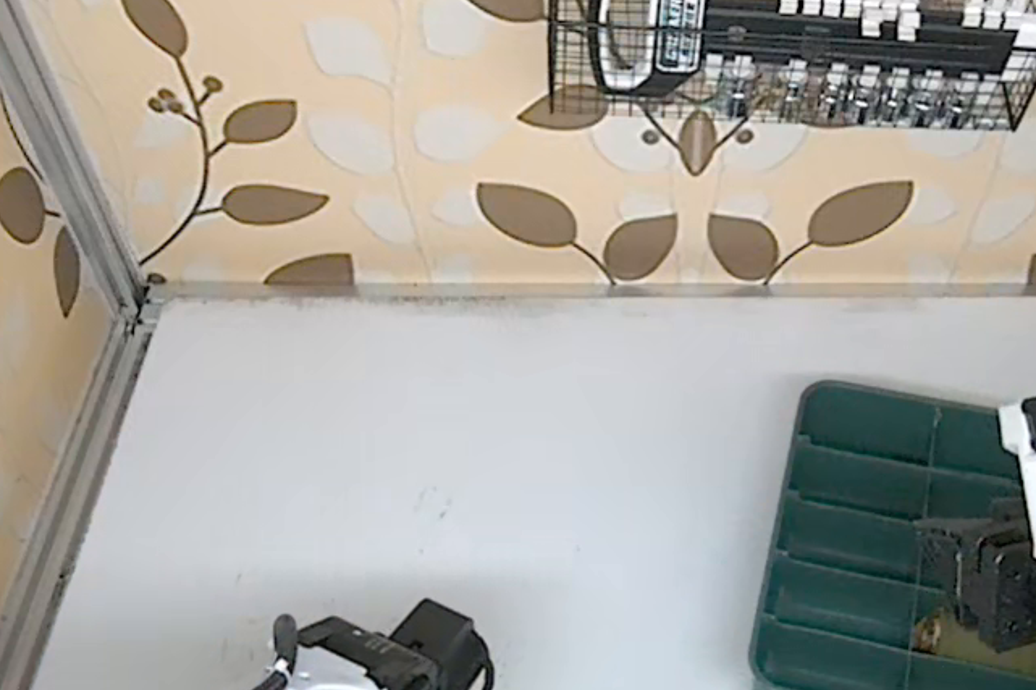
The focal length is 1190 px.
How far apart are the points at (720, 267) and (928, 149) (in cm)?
24.0
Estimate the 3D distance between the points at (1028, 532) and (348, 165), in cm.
75.1
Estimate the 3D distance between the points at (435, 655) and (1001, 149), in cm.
73.5
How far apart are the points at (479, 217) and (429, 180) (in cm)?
6.5
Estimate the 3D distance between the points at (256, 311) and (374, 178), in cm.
19.5
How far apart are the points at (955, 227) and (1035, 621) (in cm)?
61.9
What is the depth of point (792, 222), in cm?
120.0
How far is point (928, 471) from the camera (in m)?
1.002
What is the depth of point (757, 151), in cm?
112.9
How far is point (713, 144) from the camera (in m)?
1.124
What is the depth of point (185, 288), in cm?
126.5
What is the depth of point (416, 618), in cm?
75.9
